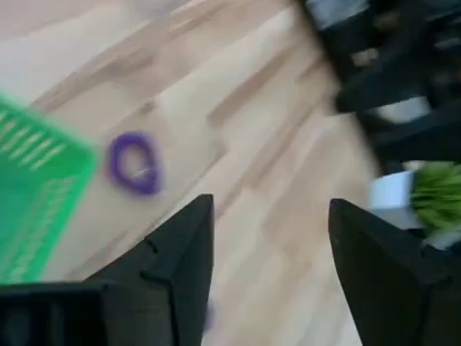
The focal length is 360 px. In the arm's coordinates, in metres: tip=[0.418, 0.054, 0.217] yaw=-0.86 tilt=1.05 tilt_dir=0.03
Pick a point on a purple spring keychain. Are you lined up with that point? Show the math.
Purple spring keychain: at (142, 184)
Going straight down, the gripper lands at: (36, 257)
Error right in the picture ≈ 0.066 m
Error up in the picture ≈ 0.063 m
Picture right, in the arm's axes = (cos(yaw), sin(yaw)) = (cos(-0.86), sin(-0.86)) = (0.652, -0.758)
Picture up, in the arm's axes = (-sin(yaw), cos(yaw)) = (0.758, 0.652)
Move = error right · picture right + error up · picture up = 0.066 · (0.652, -0.758) + 0.063 · (0.758, 0.652) = (0.091, -0.009) m
Target = tip + move = (0.418, 0.054) + (0.091, -0.009) = (0.509, 0.045) m
Length of the move = √(0.091² + (-0.009)²) = 0.091 m
Lined up (within 0.02 m)? 0.091 ≥ 0.02, so no
